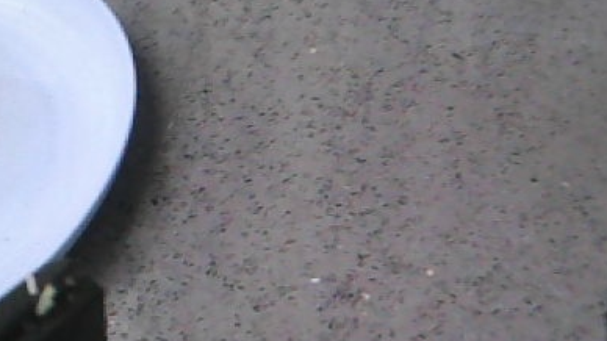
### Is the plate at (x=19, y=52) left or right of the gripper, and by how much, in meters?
Left by 0.147 meters

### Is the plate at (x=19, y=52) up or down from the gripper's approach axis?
Down

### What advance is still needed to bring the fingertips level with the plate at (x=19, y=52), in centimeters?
23.4 centimeters

